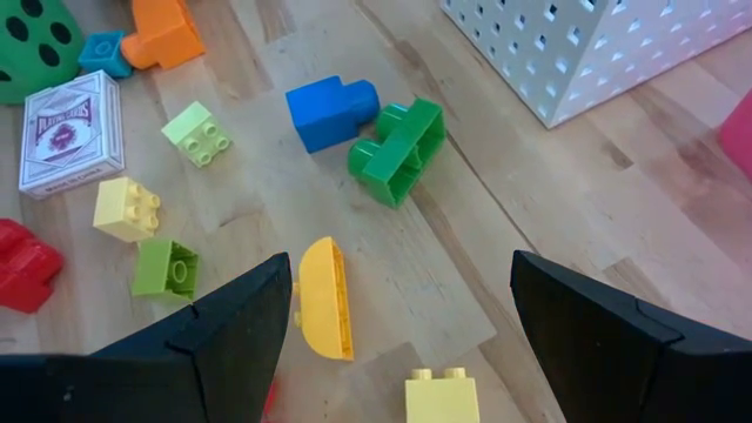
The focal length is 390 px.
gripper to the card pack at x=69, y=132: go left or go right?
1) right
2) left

2)

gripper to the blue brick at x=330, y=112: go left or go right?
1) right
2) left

2)

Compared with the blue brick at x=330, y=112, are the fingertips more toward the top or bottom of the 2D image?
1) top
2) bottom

2)

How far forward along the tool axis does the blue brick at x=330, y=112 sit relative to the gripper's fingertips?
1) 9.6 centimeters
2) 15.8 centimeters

2)

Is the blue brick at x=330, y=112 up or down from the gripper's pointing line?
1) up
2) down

1)

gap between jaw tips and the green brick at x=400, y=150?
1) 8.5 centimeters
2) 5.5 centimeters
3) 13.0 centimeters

3)

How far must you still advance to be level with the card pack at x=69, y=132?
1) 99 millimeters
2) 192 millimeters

2)

